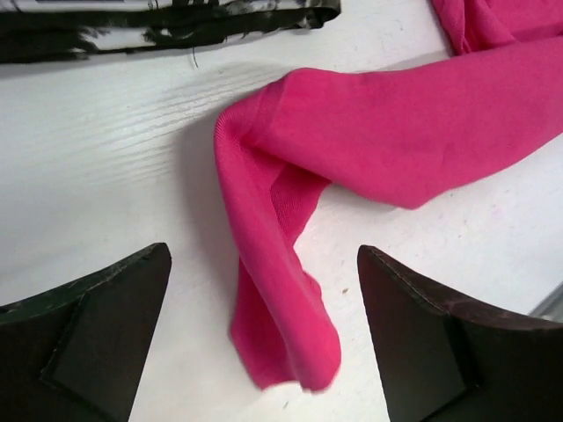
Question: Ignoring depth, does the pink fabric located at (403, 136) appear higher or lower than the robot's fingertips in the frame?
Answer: Higher.

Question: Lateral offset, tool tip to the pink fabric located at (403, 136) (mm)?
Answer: 114 mm right.

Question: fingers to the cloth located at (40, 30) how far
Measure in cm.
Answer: Roughly 16.4 cm.

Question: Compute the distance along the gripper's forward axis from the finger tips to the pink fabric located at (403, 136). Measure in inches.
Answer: Roughly 6.2 in.

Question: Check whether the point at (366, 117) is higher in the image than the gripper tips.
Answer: Yes.

